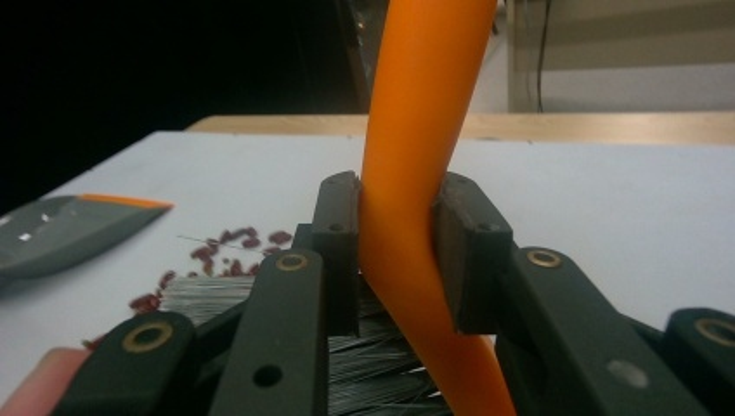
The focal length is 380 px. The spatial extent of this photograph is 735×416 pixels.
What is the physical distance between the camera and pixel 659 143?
1.076 feet

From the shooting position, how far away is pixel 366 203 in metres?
0.092

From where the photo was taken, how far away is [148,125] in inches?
41.51

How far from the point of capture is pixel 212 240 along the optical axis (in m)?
0.342

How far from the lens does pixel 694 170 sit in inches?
10.76

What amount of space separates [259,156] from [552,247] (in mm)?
352

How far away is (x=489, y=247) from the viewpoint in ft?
0.242

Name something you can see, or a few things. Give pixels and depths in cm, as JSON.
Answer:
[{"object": "curved orange handle", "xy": [416, 174], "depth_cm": 8.7}]

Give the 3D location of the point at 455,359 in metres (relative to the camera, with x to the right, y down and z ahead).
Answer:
(0.022, 0.038, 0.094)

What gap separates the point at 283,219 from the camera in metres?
0.344

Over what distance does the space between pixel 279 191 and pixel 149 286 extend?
14.5 cm

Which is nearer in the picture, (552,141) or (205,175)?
(552,141)

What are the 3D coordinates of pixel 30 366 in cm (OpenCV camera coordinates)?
(-23.7, 11.2, 26.4)

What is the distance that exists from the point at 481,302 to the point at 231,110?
133.2 centimetres

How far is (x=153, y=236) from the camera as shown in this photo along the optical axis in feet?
1.212

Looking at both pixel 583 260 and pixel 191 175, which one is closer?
pixel 583 260

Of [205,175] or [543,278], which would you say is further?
[205,175]

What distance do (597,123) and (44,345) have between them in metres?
0.518
